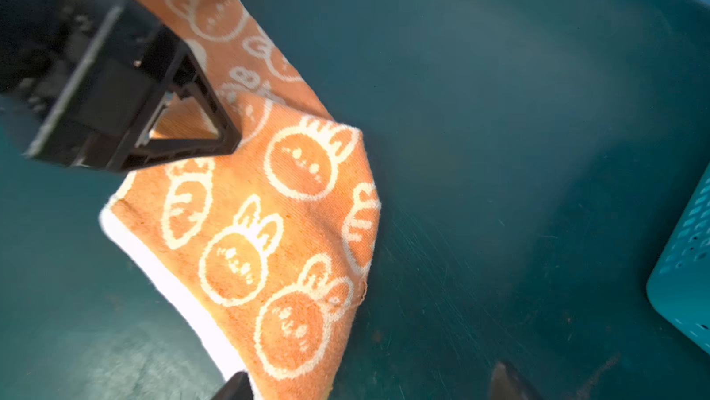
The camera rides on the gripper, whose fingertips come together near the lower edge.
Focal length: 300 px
fingertips to the salmon towel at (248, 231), forward component along the approach axis only (inches)? Number only. Answer: 4.4
Align with the salmon towel: left or right? Answer: left
